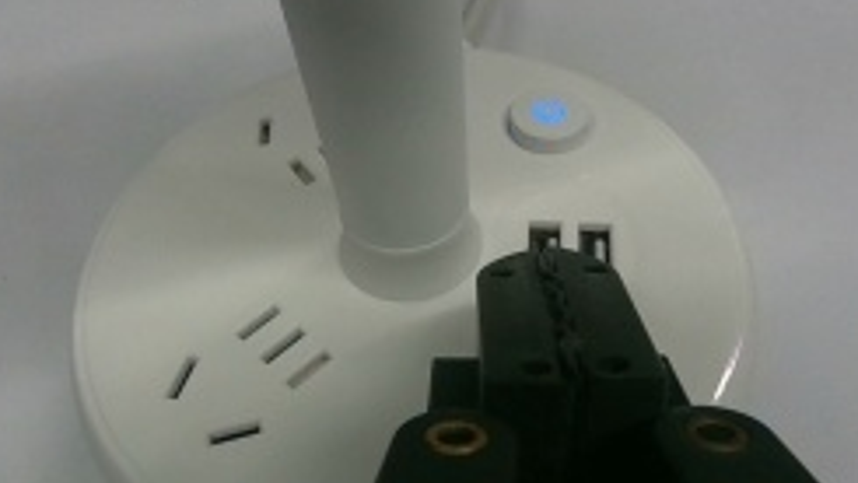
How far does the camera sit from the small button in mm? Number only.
146

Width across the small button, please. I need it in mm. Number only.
15

